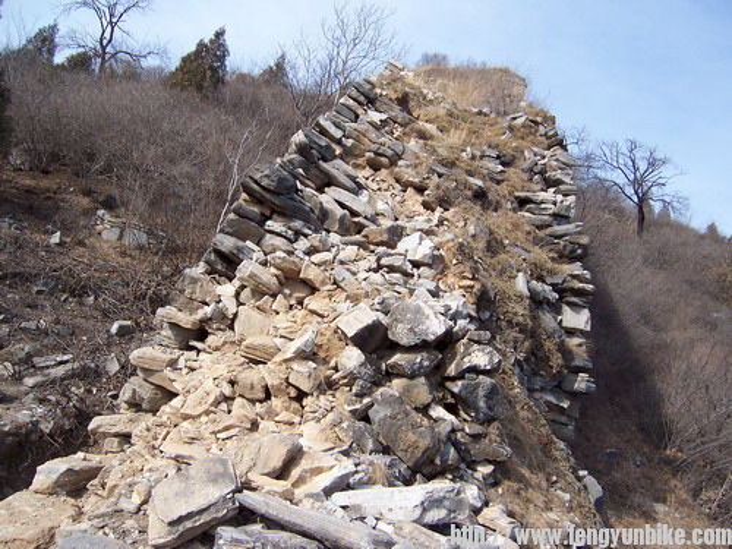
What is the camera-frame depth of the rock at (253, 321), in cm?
505.0
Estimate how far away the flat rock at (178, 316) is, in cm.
564.4
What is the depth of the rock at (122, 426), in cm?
405.0
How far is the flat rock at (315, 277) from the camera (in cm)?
560.0
